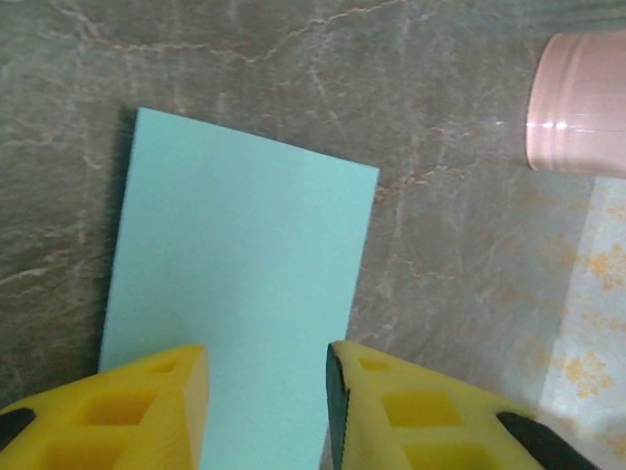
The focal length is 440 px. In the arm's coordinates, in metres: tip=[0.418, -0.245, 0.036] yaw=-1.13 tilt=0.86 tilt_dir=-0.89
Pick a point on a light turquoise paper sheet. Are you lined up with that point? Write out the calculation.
Light turquoise paper sheet: at (242, 227)
Spot straight below the gripper: (207, 331)
Offset right in the image: about 0.013 m
Offset up in the image: about 0.024 m
Image right, in the arm's axes = (cos(yaw), sin(yaw)) = (cos(-1.13), sin(-1.13)) = (0.427, -0.904)
Image up, in the arm's axes = (-sin(yaw), cos(yaw)) = (0.904, 0.427)
Move = offset right * image right + offset up * image up = 0.013 * (0.427, -0.904) + 0.024 * (0.904, 0.427) = (0.027, -0.002) m
New position = tip + move = (0.418, -0.245) + (0.027, -0.002) = (0.445, -0.247) m
Length of the move = sqrt(0.027^2 + (-0.002)^2) = 0.027 m
Lined up (within 0.02 m)? 0.027 >= 0.02, so no
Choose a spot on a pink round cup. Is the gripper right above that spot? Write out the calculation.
Pink round cup: at (577, 102)
Spot straight below the gripper: (207, 331)
Offset right in the image: about 0.260 m
Offset up in the image: about 0.043 m
Image right, in the arm's axes = (cos(yaw), sin(yaw)) = (cos(-1.13), sin(-1.13)) = (0.427, -0.904)
Image up, in the arm's axes = (-sin(yaw), cos(yaw)) = (0.904, 0.427)
Move = offset right * image right + offset up * image up = 0.260 * (0.427, -0.904) + 0.043 * (0.904, 0.427) = (0.150, -0.217) m
New position = tip + move = (0.418, -0.245) + (0.150, -0.217) = (0.568, -0.462) m
Length of the move = sqrt(0.150^2 + (-0.217)^2) = 0.264 m
Lined up (within 0.02 m)? 0.264 >= 0.02, so no
